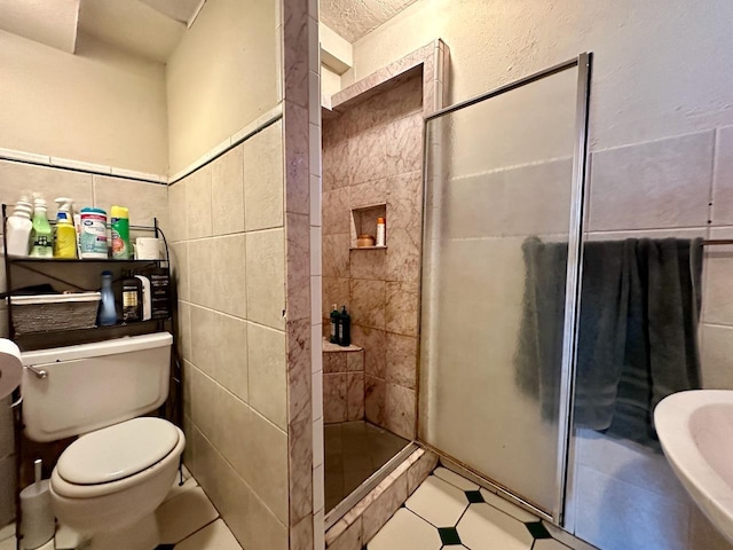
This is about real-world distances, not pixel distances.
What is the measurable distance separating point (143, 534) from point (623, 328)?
6.02 feet

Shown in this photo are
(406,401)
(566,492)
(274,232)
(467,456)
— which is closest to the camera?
(274,232)

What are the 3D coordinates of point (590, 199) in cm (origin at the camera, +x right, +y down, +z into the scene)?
(78, -26, 105)

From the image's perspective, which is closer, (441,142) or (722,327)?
(722,327)

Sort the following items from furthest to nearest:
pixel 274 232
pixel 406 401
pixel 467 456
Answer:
pixel 406 401 > pixel 467 456 > pixel 274 232

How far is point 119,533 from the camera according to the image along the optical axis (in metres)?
1.08

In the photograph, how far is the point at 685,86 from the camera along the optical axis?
0.90 meters

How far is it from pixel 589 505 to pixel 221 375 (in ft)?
4.75

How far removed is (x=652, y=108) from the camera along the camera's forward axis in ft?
3.11

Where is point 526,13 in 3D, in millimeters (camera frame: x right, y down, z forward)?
(629, -1031, 1184)

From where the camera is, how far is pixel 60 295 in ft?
3.59

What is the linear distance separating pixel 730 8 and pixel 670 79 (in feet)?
0.61

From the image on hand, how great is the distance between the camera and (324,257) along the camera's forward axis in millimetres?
2236

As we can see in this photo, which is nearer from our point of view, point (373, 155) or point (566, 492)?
point (566, 492)

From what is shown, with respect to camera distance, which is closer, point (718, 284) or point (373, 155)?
point (718, 284)

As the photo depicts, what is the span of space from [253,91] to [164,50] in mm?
900

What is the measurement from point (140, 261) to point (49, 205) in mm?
372

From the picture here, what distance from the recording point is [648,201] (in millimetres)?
953

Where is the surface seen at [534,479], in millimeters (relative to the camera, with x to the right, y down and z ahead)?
(670, 816, 1200)

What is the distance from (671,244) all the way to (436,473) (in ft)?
4.48

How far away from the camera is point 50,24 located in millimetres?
1095

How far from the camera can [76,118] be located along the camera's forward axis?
1279 millimetres

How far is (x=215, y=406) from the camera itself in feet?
3.95
